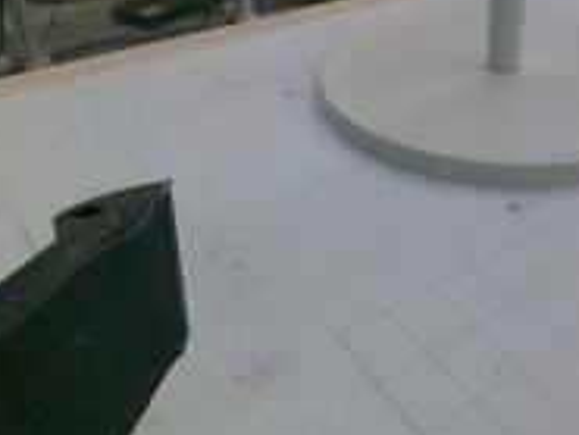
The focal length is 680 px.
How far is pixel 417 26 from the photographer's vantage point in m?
0.421

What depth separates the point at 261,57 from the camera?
42.8 centimetres

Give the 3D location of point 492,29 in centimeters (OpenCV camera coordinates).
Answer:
(10.9, -10.2, 34.9)

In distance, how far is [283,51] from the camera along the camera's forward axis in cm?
43.1

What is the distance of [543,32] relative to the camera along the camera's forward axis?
39.6cm

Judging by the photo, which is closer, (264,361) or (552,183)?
(264,361)

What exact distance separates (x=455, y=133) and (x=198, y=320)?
0.145m

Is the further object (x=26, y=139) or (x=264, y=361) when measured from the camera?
(x=26, y=139)

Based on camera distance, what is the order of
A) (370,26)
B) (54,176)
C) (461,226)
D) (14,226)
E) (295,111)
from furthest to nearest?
(370,26), (295,111), (54,176), (14,226), (461,226)

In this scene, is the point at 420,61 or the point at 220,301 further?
the point at 420,61

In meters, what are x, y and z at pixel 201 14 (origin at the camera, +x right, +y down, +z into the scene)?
(-0.273, -0.663, 2.279)

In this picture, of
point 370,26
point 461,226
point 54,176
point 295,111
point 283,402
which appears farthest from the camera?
point 370,26

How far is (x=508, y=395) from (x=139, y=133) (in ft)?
0.769

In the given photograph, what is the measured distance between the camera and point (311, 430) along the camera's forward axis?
0.207 meters

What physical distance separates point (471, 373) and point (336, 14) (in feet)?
1.083

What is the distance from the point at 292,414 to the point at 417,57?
0.239 m

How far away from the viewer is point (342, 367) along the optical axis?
0.224 meters

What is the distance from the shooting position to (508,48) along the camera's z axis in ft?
1.147

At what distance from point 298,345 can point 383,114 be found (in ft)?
0.467

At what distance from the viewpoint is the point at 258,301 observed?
0.254m

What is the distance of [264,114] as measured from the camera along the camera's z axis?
0.368 meters

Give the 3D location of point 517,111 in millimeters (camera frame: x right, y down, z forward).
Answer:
(113, -53, 322)

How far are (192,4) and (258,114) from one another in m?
2.048
